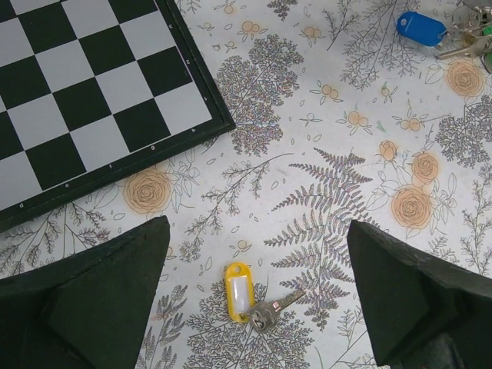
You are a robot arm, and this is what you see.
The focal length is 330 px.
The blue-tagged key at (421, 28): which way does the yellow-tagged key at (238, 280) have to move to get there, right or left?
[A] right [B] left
A

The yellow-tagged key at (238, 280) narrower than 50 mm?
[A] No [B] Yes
B

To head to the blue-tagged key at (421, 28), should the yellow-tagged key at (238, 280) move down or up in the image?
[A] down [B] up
B

